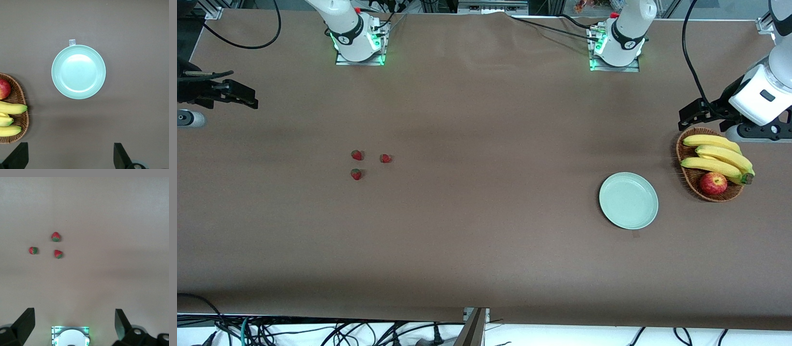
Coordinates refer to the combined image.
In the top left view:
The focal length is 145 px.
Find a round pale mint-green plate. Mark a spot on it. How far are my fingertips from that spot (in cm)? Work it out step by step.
Where the fingertips would meet: pixel (71, 145), depth ≈ 16.4 cm
Round pale mint-green plate: pixel (78, 72), depth ≈ 54.4 cm
Forward = object depth - fingertip depth = 54.4 - 16.4 = 38.0 cm
Right of the fingertips ≈ 0.4 cm
Down from the fingertips ≈ -13.4 cm
Distance = sqrt(forward^2 + right^2 + down^2) = sqrt(38.0^2 + 0.4^2 + (-13.4)^2) = 40.3 cm
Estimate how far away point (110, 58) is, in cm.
54.1
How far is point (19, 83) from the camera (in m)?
0.554
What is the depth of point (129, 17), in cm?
51.8
